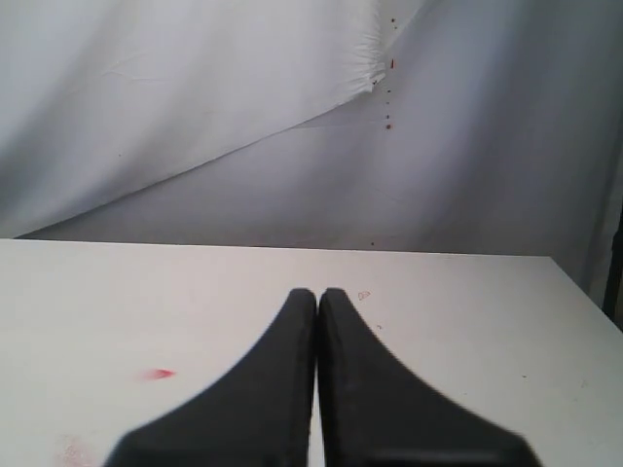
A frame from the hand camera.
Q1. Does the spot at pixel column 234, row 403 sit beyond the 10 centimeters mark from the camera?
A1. No.

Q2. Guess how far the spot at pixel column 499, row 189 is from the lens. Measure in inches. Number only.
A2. 30.4

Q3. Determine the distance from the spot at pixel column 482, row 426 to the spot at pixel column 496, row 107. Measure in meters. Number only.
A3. 0.724

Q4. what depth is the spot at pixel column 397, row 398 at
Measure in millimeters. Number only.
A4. 72

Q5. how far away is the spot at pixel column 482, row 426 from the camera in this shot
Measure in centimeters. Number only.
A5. 6.4

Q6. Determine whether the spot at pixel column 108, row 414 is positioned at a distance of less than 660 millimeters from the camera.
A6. Yes.

